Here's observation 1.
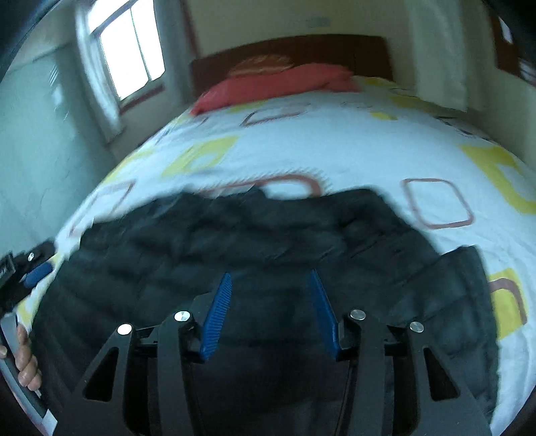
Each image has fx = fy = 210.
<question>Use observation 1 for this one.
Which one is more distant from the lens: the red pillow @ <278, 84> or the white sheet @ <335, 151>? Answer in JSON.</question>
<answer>{"value": "red pillow"}</answer>
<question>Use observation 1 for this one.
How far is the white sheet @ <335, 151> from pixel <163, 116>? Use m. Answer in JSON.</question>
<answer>{"value_m": 1.768}</answer>
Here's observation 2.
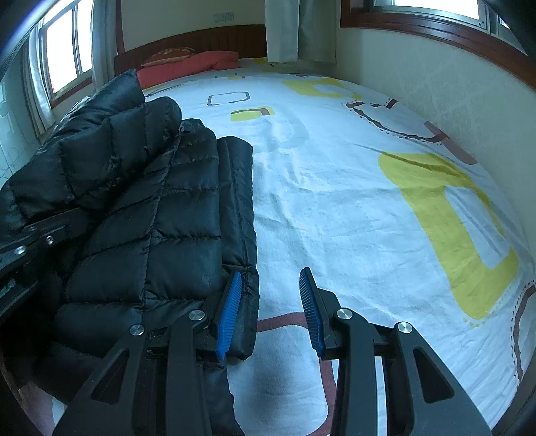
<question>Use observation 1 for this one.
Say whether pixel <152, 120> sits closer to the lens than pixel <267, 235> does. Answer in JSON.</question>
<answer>{"value": false}</answer>
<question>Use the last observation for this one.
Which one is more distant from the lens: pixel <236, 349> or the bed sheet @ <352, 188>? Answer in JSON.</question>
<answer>{"value": "bed sheet @ <352, 188>"}</answer>
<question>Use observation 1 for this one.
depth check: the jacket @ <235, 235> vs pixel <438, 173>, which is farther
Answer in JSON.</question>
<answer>{"value": "pixel <438, 173>"}</answer>
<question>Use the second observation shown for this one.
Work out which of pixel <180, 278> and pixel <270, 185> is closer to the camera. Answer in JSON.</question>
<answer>{"value": "pixel <180, 278>"}</answer>
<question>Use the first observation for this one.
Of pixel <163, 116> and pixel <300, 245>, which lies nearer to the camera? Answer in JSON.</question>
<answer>{"value": "pixel <300, 245>"}</answer>
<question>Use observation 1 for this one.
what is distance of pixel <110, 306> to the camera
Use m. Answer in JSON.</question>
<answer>{"value_m": 0.166}</answer>
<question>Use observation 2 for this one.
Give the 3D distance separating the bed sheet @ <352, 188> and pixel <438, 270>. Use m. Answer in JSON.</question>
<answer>{"value_m": 0.122}</answer>
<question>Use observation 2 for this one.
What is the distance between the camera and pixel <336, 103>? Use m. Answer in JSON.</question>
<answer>{"value_m": 0.408}</answer>
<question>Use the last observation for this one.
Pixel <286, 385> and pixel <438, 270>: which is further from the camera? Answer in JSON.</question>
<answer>{"value": "pixel <438, 270>"}</answer>
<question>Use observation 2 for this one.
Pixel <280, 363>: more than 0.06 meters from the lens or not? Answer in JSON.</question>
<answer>{"value": true}</answer>
